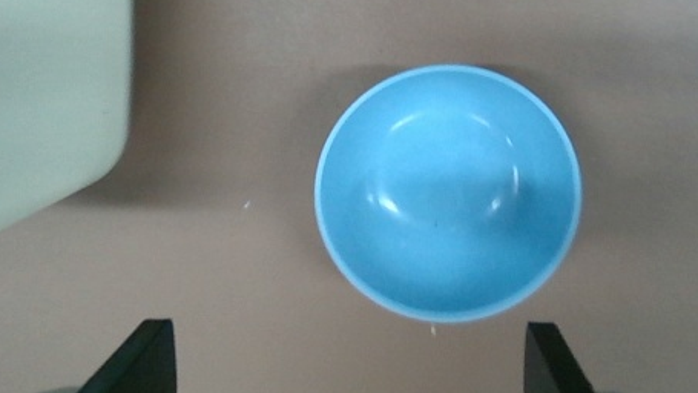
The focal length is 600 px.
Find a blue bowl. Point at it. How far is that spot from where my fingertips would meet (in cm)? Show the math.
Where the fingertips would meet: pixel (349, 357), depth ≈ 16.4 cm
Blue bowl: pixel (448, 194), depth ≈ 33.8 cm
Ahead = object depth − fingertip depth = 33.8 − 16.4 = 17.4 cm
Right of the fingertips ≈ 4.5 cm
Down from the fingertips ≈ -2.7 cm
Distance = √(ahead² + right² + down²) = √(17.4² + 4.5² + (-2.7)²) = 18.2 cm
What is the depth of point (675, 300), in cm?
35.8
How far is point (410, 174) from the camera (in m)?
0.336
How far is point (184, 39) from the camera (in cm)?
33.9
